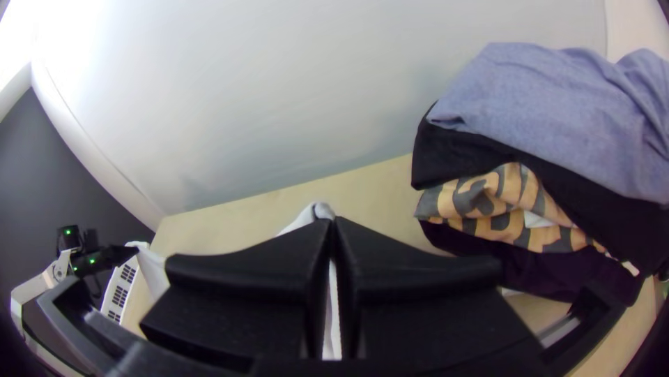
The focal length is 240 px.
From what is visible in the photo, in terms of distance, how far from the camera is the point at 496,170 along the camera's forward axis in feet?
0.54

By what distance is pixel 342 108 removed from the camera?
48.9cm

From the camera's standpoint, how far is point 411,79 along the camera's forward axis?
1.396ft

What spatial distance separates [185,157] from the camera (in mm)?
669

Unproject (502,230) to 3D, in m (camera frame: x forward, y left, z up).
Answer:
(0.172, -0.152, -0.064)

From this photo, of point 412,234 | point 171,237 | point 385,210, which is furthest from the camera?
point 171,237

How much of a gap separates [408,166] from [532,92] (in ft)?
0.82

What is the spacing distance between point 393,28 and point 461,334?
1.410 ft

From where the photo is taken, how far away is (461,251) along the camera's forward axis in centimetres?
21.4

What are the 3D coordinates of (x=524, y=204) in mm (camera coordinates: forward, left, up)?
(141, -147, -35)

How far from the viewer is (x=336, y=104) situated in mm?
485

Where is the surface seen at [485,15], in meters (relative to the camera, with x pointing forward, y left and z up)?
(0.307, -0.269, 0.260)

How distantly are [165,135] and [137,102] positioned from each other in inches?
5.80

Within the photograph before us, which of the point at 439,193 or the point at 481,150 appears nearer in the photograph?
the point at 481,150

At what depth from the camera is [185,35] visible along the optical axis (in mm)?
391

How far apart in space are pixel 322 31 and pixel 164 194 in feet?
3.17

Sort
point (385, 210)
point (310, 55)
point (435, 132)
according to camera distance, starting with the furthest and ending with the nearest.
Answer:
point (310, 55) > point (385, 210) > point (435, 132)

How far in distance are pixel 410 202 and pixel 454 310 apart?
31.1cm

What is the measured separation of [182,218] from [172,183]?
0.784ft

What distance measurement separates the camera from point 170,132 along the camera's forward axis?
1.971ft

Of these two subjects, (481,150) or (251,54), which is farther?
(251,54)

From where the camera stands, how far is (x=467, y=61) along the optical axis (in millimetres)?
377

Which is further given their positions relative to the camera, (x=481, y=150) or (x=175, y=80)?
(x=175, y=80)
